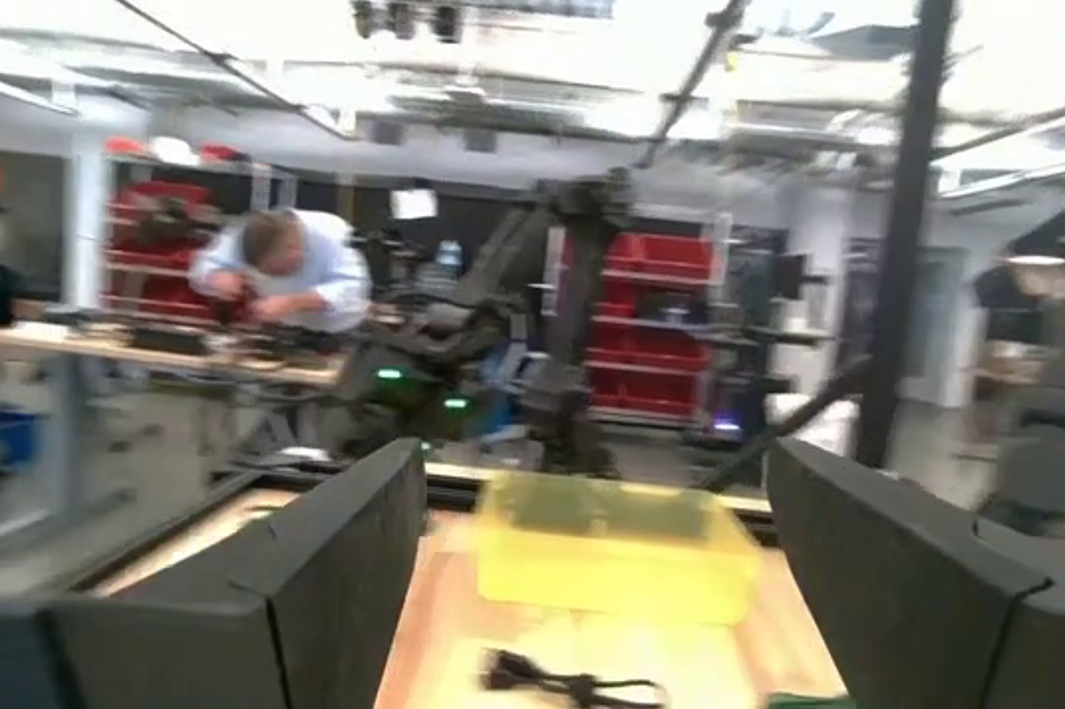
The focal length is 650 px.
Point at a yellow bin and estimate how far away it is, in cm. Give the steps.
Location: (593, 545)
Edge pixels: (476, 531), (757, 565)
Size in pixels = sqrt((757 - 476)^2 + (565 - 531)^2) = 283 px
Physical size ≈ 24.6 cm
Distance = focal length * physical size / size in pixels = 650 * 24.6 / 283 = 56.5 cm
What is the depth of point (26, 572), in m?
2.22
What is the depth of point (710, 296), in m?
4.62
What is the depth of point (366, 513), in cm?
8.0
